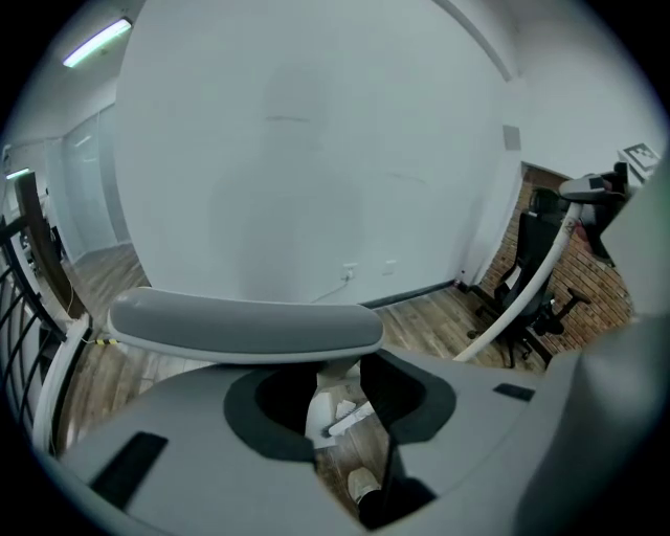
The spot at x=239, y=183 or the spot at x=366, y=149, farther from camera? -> I think the spot at x=366, y=149.
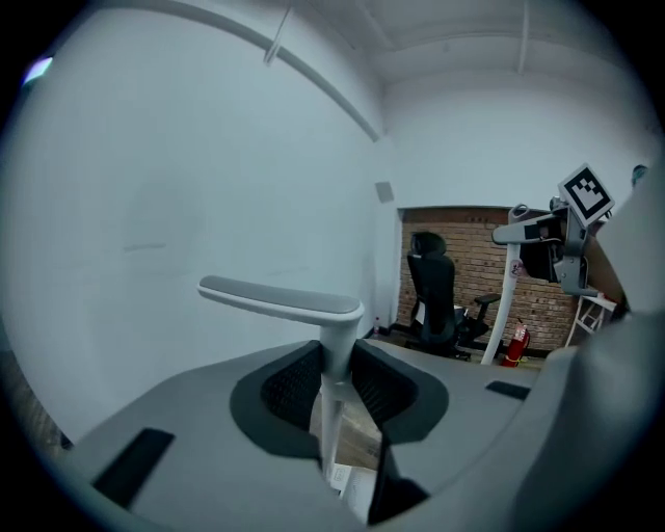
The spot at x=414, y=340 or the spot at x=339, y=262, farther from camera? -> I think the spot at x=414, y=340.
